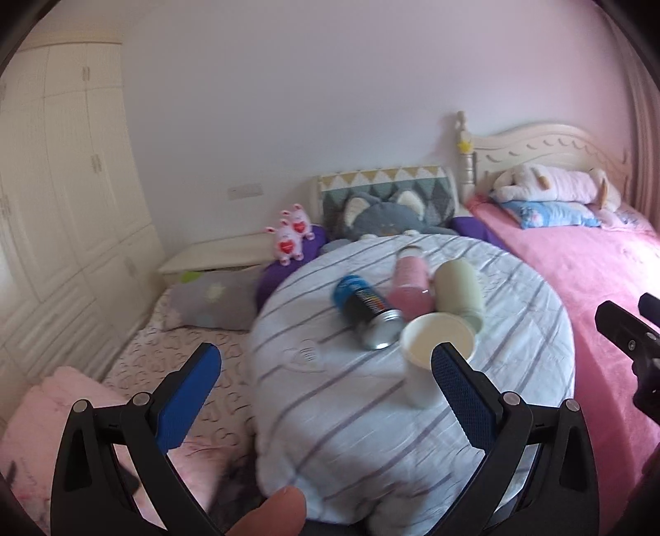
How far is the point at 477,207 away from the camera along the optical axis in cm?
113.3

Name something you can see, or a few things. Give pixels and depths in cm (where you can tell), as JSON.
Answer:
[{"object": "grey cat pillow", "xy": [383, 214], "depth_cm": 106.1}, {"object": "pale green cup", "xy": [458, 295], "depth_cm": 30.6}, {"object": "striped round cushion", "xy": [330, 404], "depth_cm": 26.6}, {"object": "black-and-blue can", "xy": [367, 309], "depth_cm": 31.9}, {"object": "white cup", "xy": [429, 350]}, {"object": "pink cup", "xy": [408, 288], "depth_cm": 34.6}]

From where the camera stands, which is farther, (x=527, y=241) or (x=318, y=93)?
(x=318, y=93)

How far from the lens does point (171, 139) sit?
1.36m

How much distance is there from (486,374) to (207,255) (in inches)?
61.54

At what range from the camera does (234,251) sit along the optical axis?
1.45 m

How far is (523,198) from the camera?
920 millimetres

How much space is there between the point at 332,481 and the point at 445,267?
33.6 cm

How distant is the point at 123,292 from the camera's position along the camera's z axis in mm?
1405

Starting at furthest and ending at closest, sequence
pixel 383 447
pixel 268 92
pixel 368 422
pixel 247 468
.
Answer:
pixel 268 92, pixel 247 468, pixel 368 422, pixel 383 447

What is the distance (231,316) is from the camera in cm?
107.0

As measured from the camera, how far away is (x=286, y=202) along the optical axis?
1.48 meters

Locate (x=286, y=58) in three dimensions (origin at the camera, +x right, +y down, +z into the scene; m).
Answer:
(-0.207, -1.176, 1.030)

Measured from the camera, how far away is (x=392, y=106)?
1095 mm

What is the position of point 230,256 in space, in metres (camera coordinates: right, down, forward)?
(-0.538, -0.088, 1.396)

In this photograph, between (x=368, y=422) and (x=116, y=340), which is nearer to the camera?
(x=368, y=422)

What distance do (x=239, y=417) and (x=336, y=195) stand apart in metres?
1.04

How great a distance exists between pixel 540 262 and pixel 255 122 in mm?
1538
